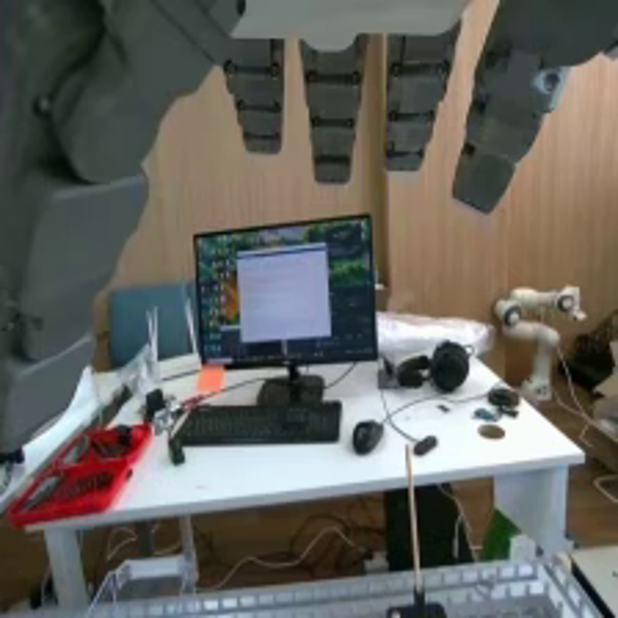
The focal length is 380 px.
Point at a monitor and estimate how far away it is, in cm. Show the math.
Position in the image: (293, 296)
Opposite edges: (201, 315), (374, 305)
Apparent span = √((374 − 201)² + (315 − 305)²) = 173 px
Actual span ≈ 53.1 cm
Distance = focal length × actual span / apparent span = 380 × 53.1 / 173 = 116.6 cm
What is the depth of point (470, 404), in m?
1.021
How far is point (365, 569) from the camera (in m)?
1.505
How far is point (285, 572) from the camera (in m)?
1.613
